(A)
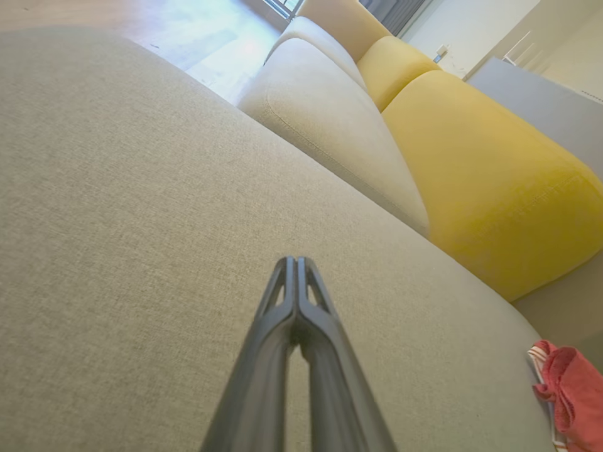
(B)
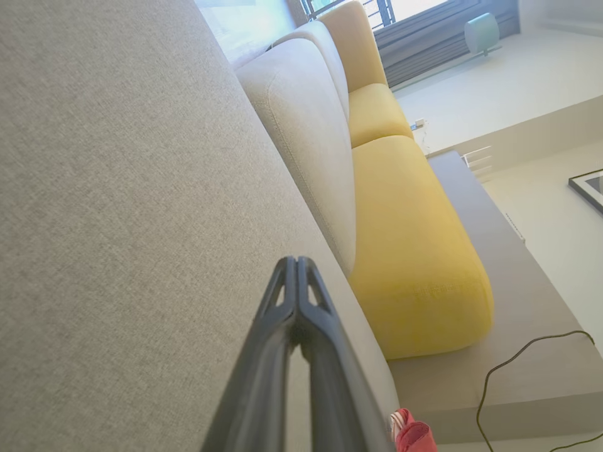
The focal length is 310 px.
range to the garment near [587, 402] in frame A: 16 inches.
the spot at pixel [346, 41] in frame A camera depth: 102 inches.
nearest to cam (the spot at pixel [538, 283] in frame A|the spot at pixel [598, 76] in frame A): The spot at pixel [538, 283] in frame A.
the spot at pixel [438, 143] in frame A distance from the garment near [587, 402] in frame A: 34 inches.
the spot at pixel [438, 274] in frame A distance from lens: 18 inches.
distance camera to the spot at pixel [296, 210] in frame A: 13 inches.
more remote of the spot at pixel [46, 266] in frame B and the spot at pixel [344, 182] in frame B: The spot at pixel [344, 182] in frame B.
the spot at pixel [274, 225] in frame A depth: 11 inches.
